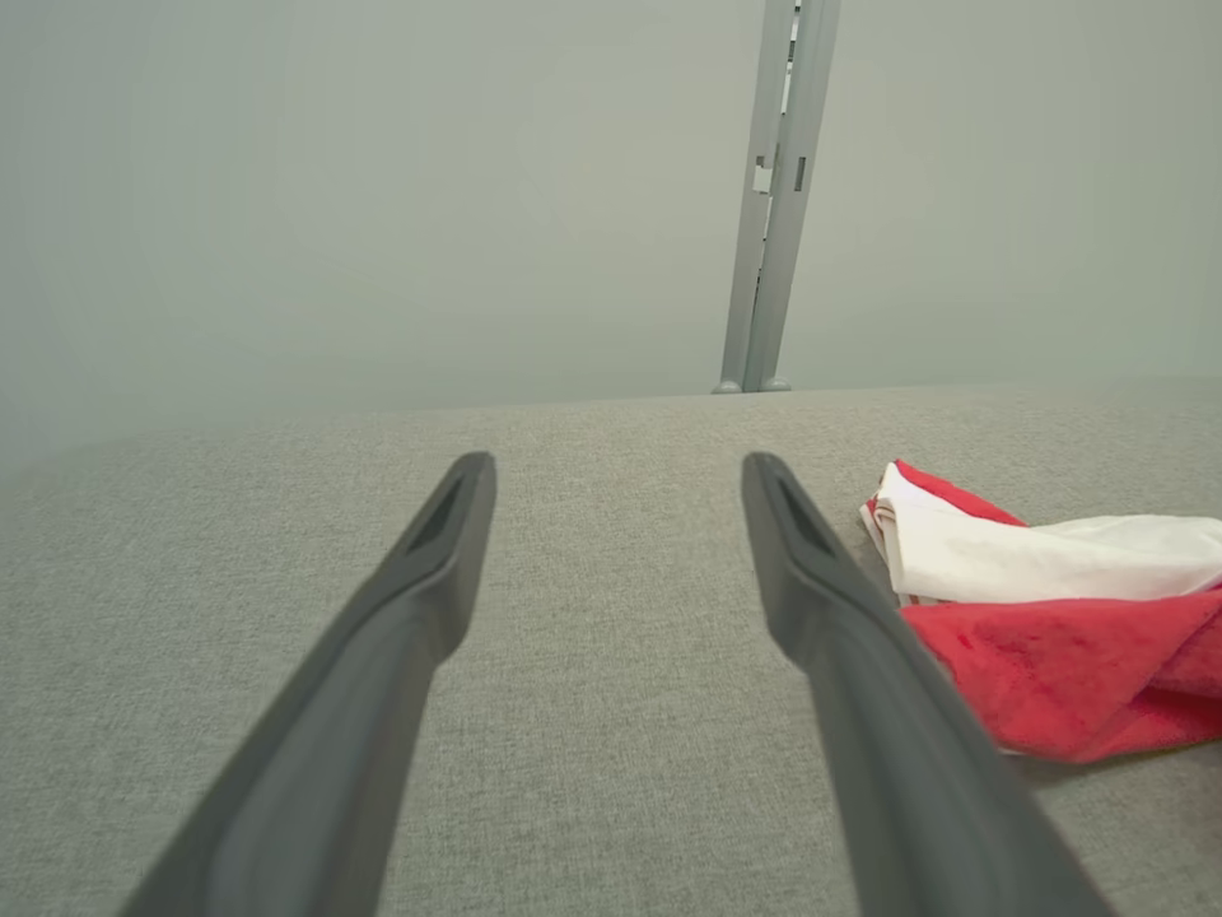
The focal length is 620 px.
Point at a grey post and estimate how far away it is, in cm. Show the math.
Location: (786, 191)
Opposite edges: (745, 192), (807, 200)
Size in the image = sqrt((807 - 745)**2 + (200 - 192)**2) = 63 px
Real size ~ 7.2 cm
Depth = focal length * real size / size in the image = 620 * 7.2 / 63 = 70.9 cm
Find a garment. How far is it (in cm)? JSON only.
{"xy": [1114, 625], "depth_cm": 18.9}
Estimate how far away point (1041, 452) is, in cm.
37.8
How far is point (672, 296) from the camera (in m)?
0.712
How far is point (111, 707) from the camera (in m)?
0.220
